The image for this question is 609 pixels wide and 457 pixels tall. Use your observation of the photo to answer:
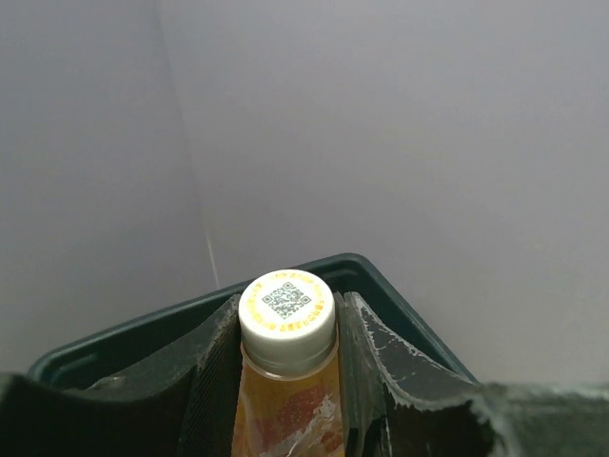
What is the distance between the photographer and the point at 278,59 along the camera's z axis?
0.49 m

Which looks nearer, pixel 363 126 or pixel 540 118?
pixel 540 118

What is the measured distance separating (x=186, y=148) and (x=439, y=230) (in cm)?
37.8

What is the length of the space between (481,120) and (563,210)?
0.478ft

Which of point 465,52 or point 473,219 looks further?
point 473,219

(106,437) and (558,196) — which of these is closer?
(106,437)

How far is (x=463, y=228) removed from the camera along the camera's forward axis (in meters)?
0.52

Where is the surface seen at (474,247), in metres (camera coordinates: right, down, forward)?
(0.223, 0.024, 0.526)

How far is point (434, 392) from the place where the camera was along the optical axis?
6.5cm

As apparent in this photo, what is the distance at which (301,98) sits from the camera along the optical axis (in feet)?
1.65

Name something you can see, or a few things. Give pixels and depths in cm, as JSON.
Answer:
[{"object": "amber bottle", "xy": [284, 409], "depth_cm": 12.7}, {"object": "bin", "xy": [386, 286], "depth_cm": 38.9}]

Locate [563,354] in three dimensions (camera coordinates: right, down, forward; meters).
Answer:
(0.369, 0.179, 0.560)

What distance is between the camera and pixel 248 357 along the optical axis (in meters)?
0.12

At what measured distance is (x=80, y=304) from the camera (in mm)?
482

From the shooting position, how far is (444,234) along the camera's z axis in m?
0.53

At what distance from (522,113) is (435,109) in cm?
9.0

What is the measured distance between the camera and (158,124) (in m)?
0.55

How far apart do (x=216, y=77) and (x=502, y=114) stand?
0.35m
